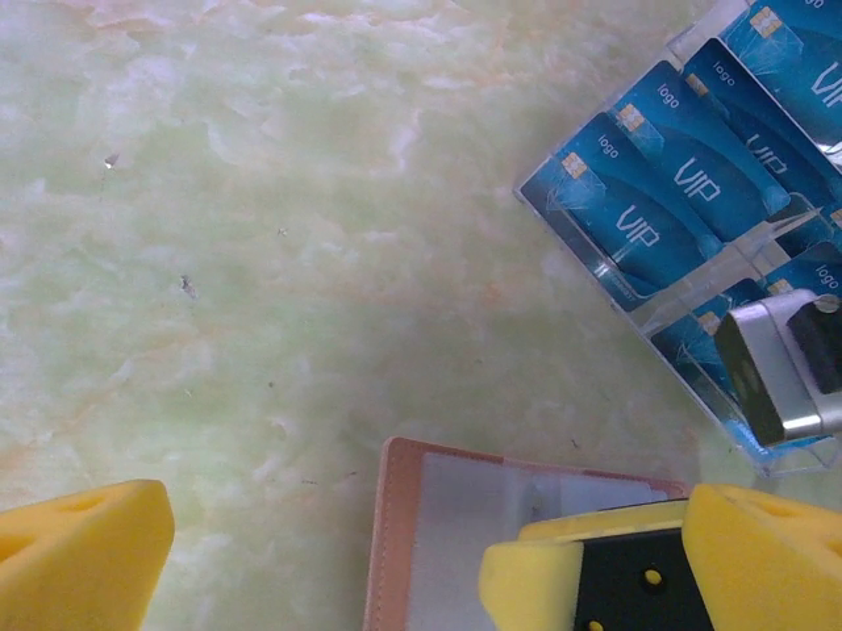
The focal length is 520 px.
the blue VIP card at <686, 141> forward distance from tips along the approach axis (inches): 7.1
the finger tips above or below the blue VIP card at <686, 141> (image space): below
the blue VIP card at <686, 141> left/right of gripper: right
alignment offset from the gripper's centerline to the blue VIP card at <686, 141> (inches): right by 4.6, up by 1.1
